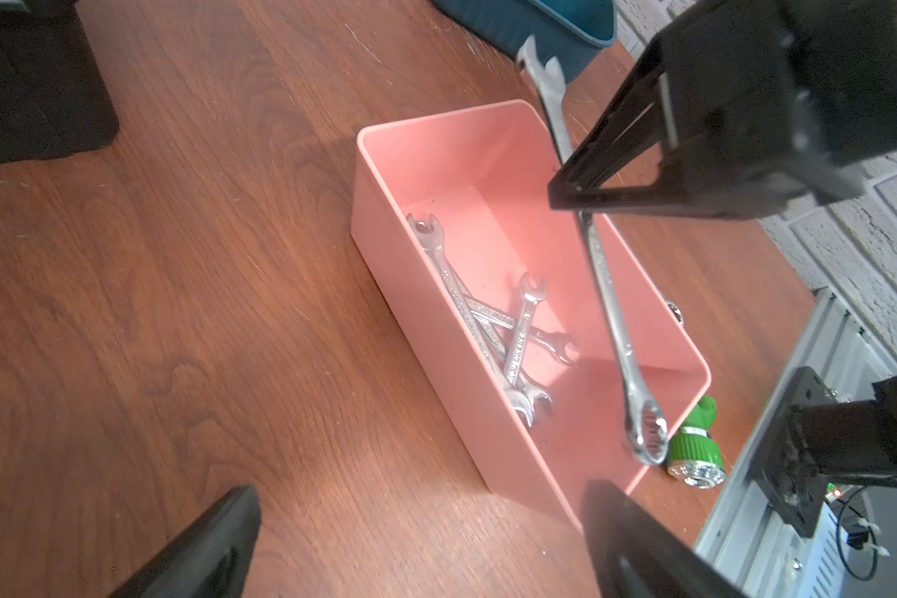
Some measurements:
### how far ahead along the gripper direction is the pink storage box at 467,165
9.7 inches in the pointing direction.

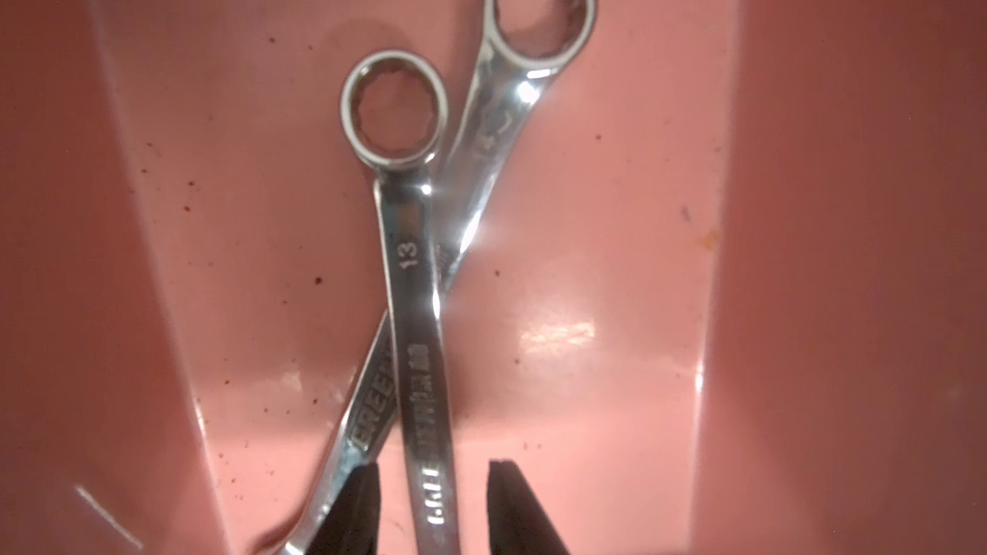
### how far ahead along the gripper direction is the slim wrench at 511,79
1.2 inches in the pointing direction.

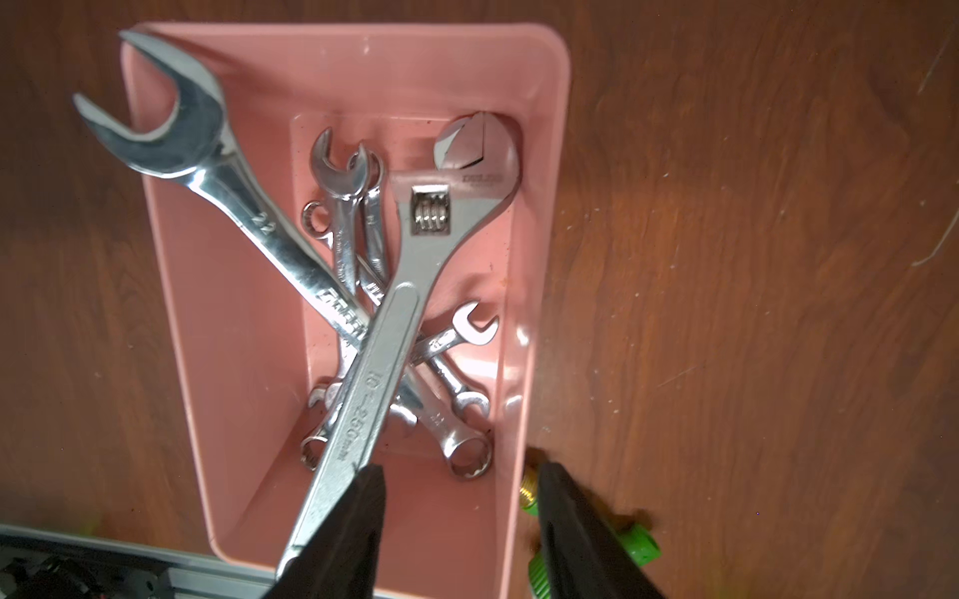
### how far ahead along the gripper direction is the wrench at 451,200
3.9 inches in the pointing direction.

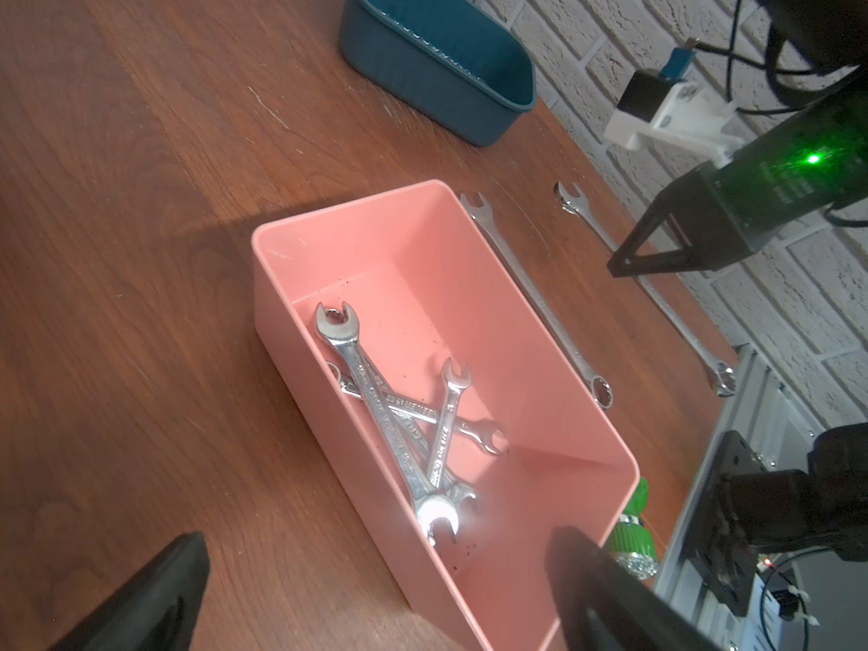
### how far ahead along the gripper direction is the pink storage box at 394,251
9.7 inches in the pointing direction.

